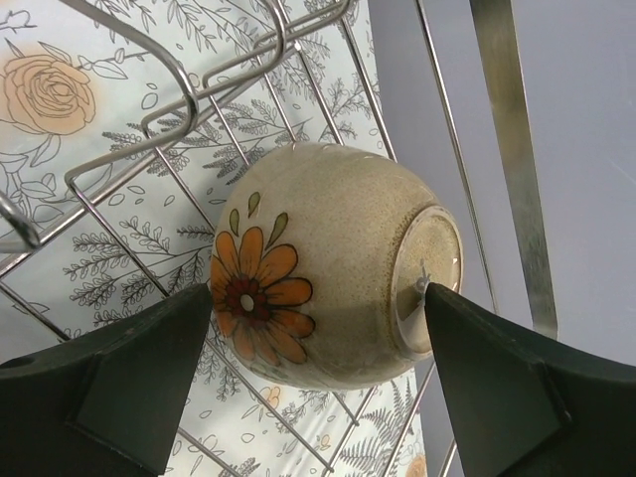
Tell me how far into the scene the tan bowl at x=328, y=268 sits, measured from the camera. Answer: The camera is 120 millimeters from the tan bowl.
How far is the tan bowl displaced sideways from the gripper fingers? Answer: Something like 5 millimeters right.
